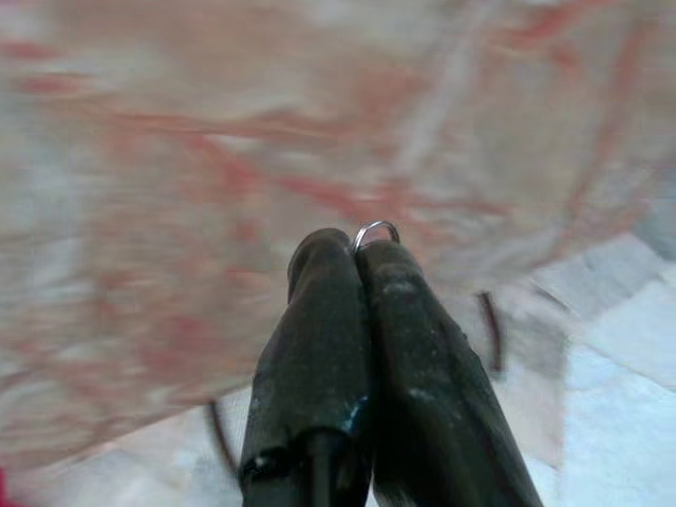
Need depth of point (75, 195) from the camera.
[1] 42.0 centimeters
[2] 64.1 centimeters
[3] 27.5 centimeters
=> 3
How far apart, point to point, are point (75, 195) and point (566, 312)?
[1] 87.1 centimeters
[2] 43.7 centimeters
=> 1
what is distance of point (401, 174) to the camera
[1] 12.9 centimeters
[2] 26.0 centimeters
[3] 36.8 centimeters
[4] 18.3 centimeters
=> 3
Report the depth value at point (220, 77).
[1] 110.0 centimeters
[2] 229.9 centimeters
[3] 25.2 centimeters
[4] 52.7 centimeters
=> 3
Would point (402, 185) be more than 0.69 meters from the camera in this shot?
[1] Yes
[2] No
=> 2
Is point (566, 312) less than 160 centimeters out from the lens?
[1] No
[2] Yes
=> 2
